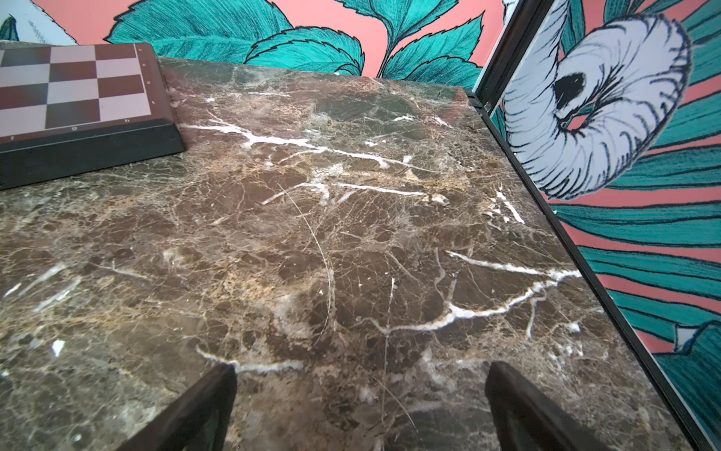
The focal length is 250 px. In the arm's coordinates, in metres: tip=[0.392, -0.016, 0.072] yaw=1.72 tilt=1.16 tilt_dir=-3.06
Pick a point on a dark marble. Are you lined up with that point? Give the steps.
Dark marble: at (339, 251)
Going straight down, the gripper lands at: (342, 401)
Gap right in the image ≈ -0.008 m
Gap up in the image ≈ 0.091 m
Image right, in the arm's axes = (cos(yaw), sin(yaw)) = (cos(1.72), sin(1.72)) = (-0.149, 0.989)
Image up, in the arm's axes = (-sin(yaw), cos(yaw)) = (-0.989, -0.149)
Move = gap right × image right + gap up × image up = -0.008 × (-0.149, 0.989) + 0.091 × (-0.989, -0.149) = (-0.089, -0.021) m
Goal = tip + move = (0.392, -0.016) + (-0.089, -0.021) = (0.303, -0.037) m
Length of the move = √((-0.089)² + (-0.021)²) = 0.091 m
Lined up (within 0.02 m)? 0.091 ≥ 0.02, so no
